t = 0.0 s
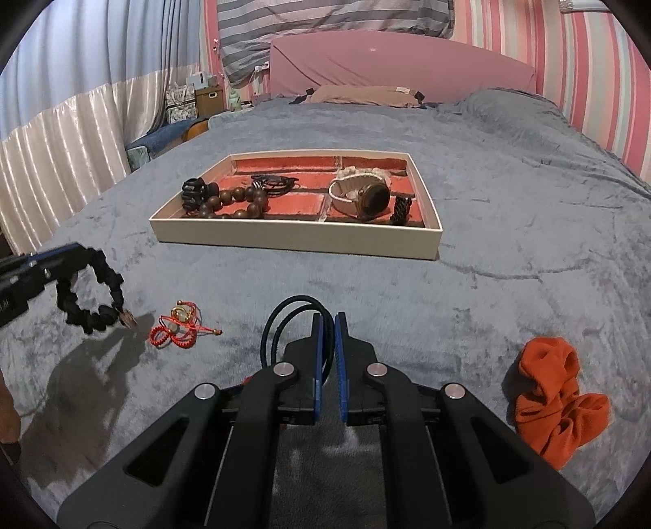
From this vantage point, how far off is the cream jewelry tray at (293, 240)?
Approx. 23.8 centimetres.

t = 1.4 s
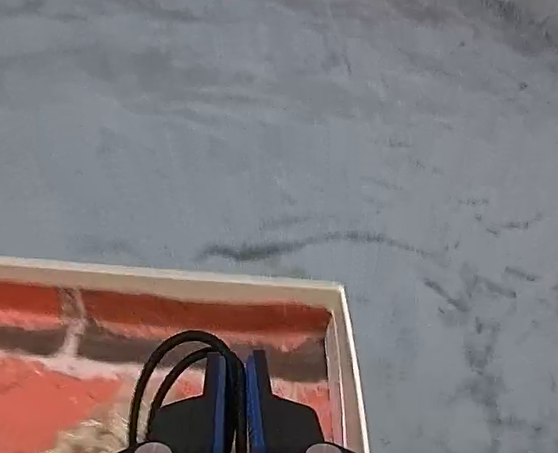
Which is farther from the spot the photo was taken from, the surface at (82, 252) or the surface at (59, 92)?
The surface at (59, 92).

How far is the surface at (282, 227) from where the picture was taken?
Approx. 26.8 centimetres.

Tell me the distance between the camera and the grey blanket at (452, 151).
Approx. 37.1 centimetres.

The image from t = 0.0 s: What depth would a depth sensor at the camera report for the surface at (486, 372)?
Approx. 13.8 centimetres.

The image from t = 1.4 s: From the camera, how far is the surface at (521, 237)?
Approx. 29.4 centimetres.

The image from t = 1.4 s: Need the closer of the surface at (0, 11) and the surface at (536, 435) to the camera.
The surface at (536, 435).

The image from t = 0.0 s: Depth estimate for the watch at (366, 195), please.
Approx. 26.5 centimetres.

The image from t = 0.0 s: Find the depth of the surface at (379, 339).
Approx. 16.9 centimetres.

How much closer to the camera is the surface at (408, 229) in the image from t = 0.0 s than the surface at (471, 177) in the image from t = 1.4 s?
13.2 centimetres.

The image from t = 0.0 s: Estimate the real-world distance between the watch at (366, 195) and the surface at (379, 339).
Approx. 15.7 centimetres.

